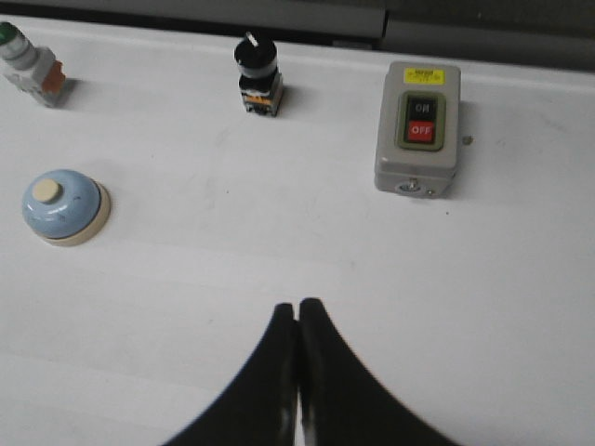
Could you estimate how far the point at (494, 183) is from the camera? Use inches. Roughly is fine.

Approximately 15 in.

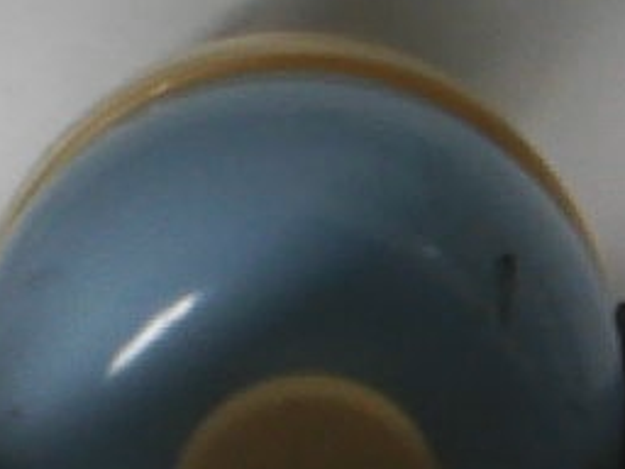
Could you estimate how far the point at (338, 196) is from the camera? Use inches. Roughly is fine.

Approximately 3 in.

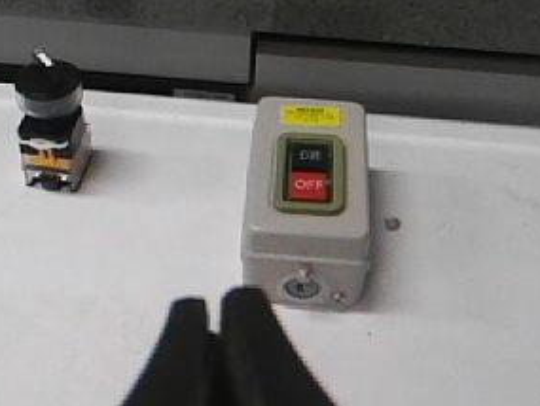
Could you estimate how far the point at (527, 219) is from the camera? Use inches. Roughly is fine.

Approximately 20 in.

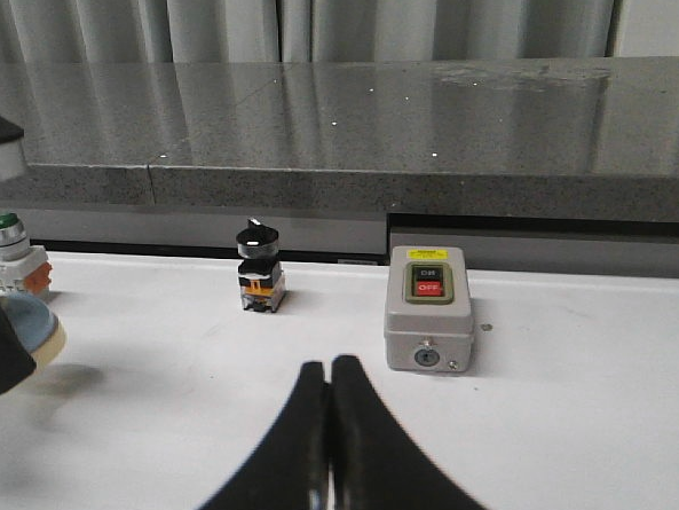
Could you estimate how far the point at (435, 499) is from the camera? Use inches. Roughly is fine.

Approximately 3 in.

